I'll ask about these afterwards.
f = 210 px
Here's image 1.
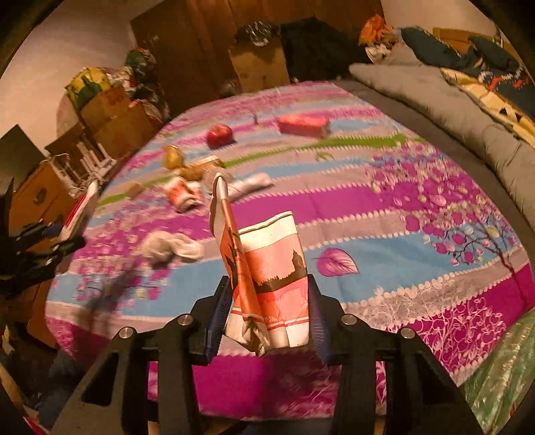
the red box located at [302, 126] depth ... 0.457 m.
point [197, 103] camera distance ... 2.037 m.
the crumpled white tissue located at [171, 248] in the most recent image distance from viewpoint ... 0.253 m.
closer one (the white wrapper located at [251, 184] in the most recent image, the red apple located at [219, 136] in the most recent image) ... The white wrapper.
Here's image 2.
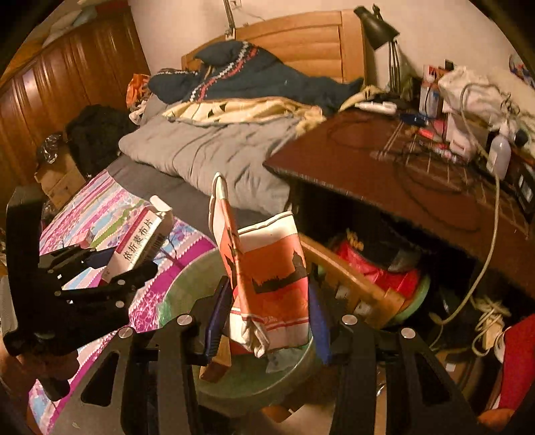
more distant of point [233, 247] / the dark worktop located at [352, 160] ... The dark worktop located at [352, 160].
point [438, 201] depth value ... 0.261 m.
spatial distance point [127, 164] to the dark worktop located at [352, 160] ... 1.244 m.
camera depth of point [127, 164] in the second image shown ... 1.009 m.
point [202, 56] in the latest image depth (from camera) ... 0.830 m.
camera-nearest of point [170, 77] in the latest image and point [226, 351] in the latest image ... Point [226, 351] in the latest image.
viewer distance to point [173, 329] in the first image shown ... 0.065 m.
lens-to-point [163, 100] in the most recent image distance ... 1.119 m.
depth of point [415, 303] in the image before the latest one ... 0.162 m.
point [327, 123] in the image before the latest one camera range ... 0.446 m.
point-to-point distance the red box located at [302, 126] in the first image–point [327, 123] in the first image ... 0.062 m.
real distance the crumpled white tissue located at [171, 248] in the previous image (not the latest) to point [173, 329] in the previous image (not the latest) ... 0.210 m.
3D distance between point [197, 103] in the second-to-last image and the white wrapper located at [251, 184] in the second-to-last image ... 2.372 m.
